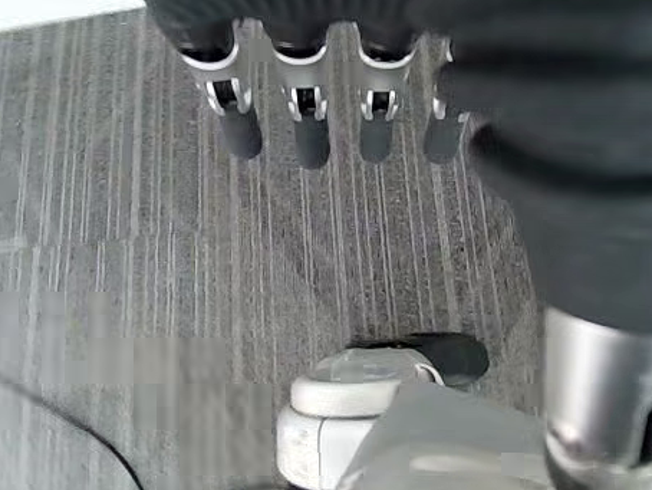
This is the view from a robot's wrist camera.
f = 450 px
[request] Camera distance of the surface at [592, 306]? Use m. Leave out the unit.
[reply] 0.062
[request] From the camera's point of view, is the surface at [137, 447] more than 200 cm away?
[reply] No.
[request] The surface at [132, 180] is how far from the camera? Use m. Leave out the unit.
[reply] 0.757
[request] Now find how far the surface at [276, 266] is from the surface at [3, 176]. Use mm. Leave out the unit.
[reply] 496
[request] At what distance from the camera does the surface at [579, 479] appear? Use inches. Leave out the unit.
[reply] 3.8
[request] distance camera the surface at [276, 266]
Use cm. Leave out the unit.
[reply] 67.6
